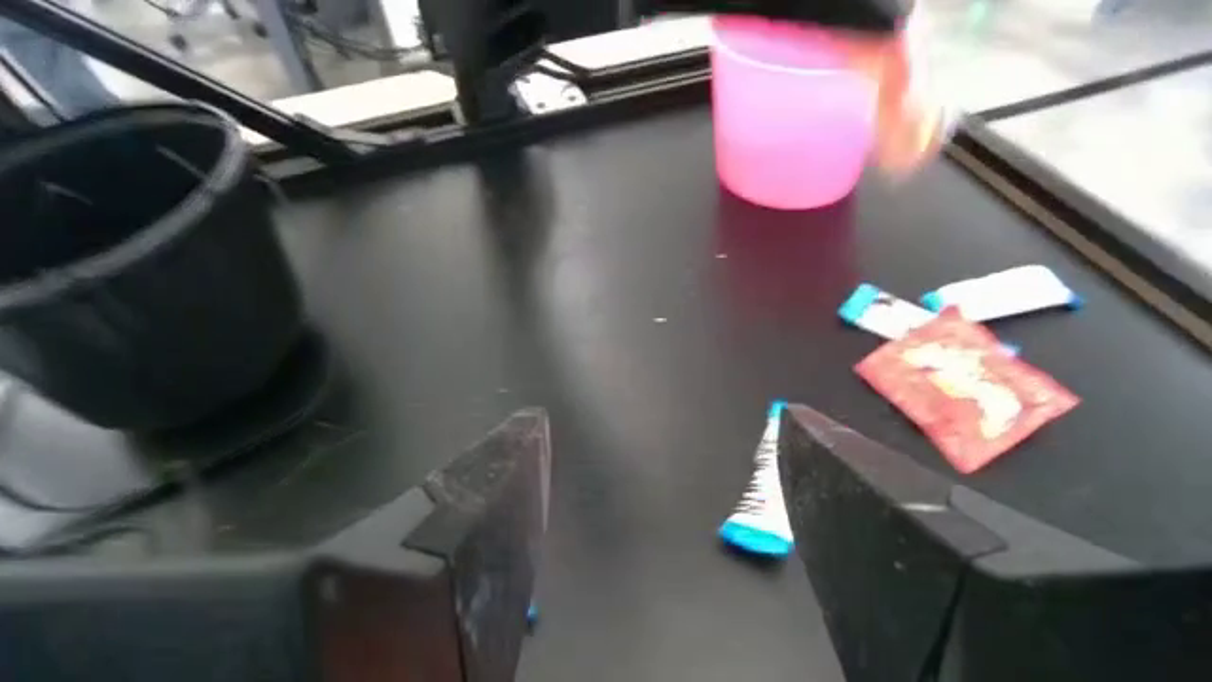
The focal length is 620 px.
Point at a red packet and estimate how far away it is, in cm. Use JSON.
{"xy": [978, 398], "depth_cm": 33.6}
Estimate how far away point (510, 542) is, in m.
0.080
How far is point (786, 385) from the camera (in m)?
0.366
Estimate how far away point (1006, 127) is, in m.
2.052
